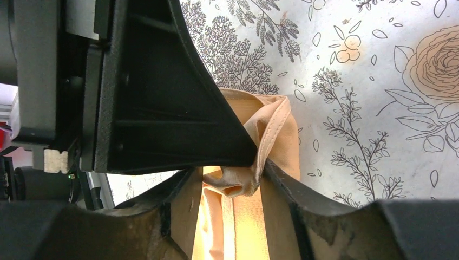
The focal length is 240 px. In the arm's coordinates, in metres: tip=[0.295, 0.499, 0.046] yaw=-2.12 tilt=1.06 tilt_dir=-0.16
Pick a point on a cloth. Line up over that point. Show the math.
Cloth: at (230, 238)
Where the gripper would land: (230, 161)
Error right in the image ≈ -0.020 m
Error up in the image ≈ -0.060 m
Image right, in the arm's axes = (cos(yaw), sin(yaw)) = (cos(-2.12), sin(-2.12)) = (-0.522, -0.853)
Image up, in the arm's axes = (-sin(yaw), cos(yaw)) = (0.853, -0.522)
Move = error right × image right + error up × image up = -0.020 × (-0.522, -0.853) + (-0.060) × (0.853, -0.522) = (-0.041, 0.048) m
Goal = tip + move = (0.295, 0.499) + (-0.041, 0.048) = (0.254, 0.547) m
Distance to move = √((-0.041)² + 0.048²) = 0.063 m
Lined up before the move (within 0.02 m)? 0.063 ≥ 0.02, so no
